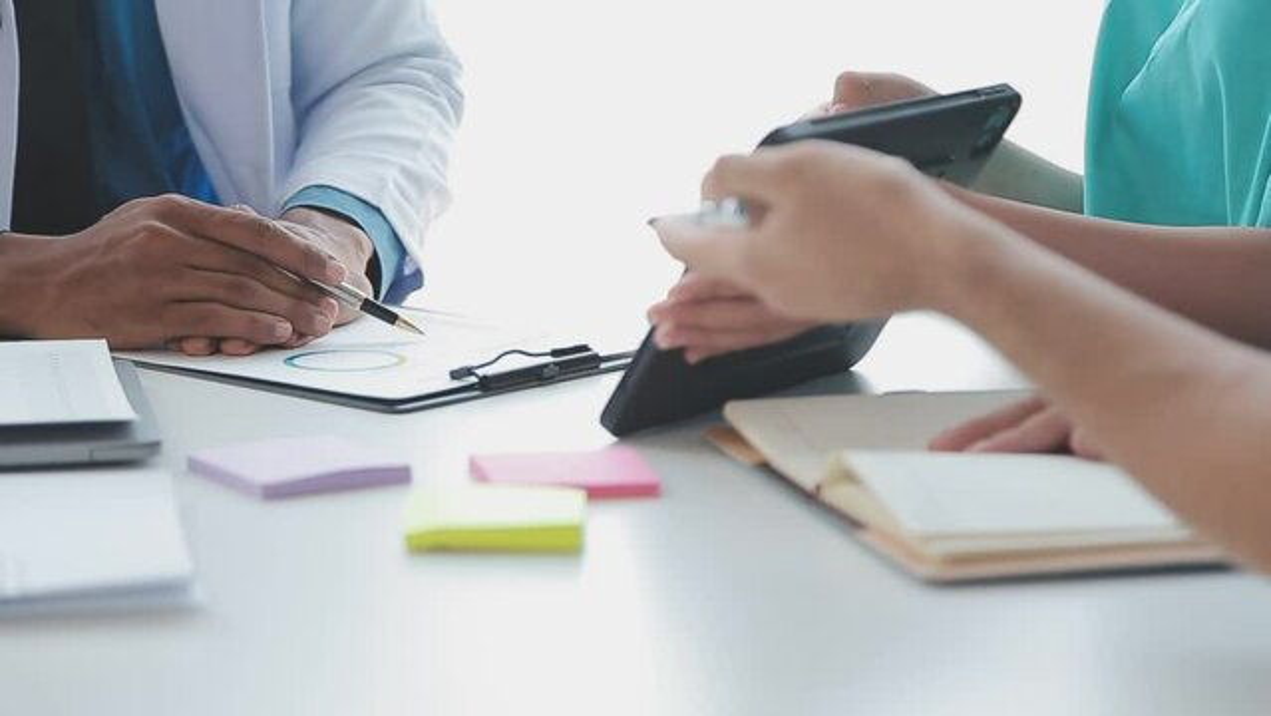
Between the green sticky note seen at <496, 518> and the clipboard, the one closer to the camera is the green sticky note.
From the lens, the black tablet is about 1.5 m away.
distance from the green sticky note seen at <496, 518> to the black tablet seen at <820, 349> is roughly 0.3 m
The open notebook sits 1.3 m from the camera.
